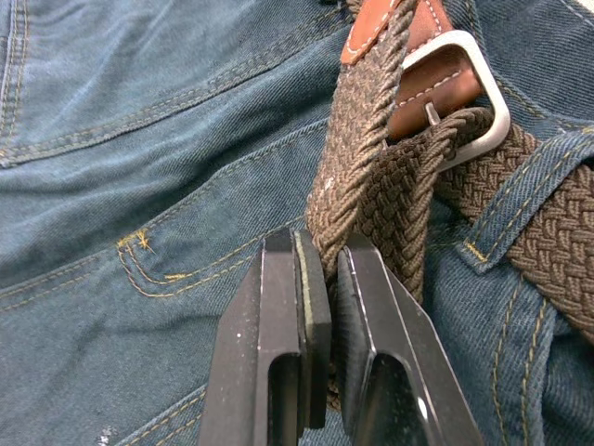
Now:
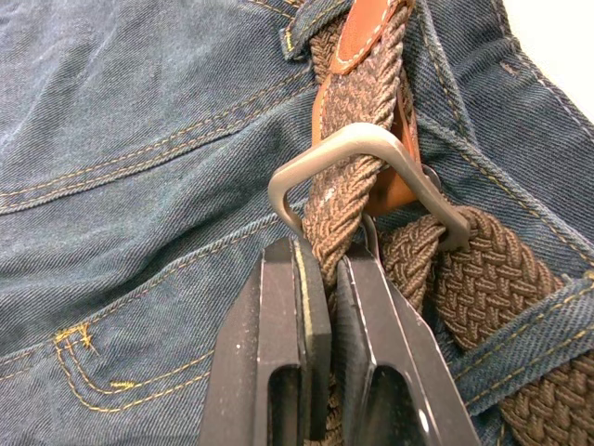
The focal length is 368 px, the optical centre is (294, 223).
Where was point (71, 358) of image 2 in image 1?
[130, 258]
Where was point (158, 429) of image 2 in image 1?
[205, 307]
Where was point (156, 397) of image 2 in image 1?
[204, 281]
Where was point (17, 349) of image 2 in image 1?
[84, 256]
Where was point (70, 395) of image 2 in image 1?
[130, 287]
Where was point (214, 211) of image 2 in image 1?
[260, 125]
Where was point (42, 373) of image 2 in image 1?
[106, 273]
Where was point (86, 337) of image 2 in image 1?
[144, 240]
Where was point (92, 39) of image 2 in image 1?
[152, 12]
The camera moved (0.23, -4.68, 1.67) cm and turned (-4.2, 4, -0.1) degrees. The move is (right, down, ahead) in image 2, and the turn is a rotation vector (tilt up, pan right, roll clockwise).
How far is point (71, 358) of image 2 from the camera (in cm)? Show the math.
Match in image 1: (130, 258)
Lens distortion: small
Corrected for the turn = (130, 258) rotated by (4.2, -4, 0.1) degrees = (99, 231)
Parallax in y = 231 - 358 = -127 px
Pixels from centre = 231 - 223 = 8 px
Depth = (focal length · move down - pixels from centre · move ahead) / parallax = (368 · (-4.68) - 8 · 1.67) / (-127) = (-1722.24 - 13.36) / (-127) = -1735.6 / (-127) = 13.7 cm
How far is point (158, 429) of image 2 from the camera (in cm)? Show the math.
Match in image 1: (205, 307)
Lens distortion: small
Corrected for the turn = (205, 307) rotated by (4.2, -4, 0.1) degrees = (179, 280)
Parallax in y = 280 - 429 = -149 px
Pixels from centre = 280 - 223 = 57 px
Depth = (focal length · move down - pixels from centre · move ahead) / parallax = (368 · (-4.68) - 57 · 1.67) / (-149) = (-1722.24 - 95.19) / (-149) = -1817.43 / (-149) = 12.2 cm
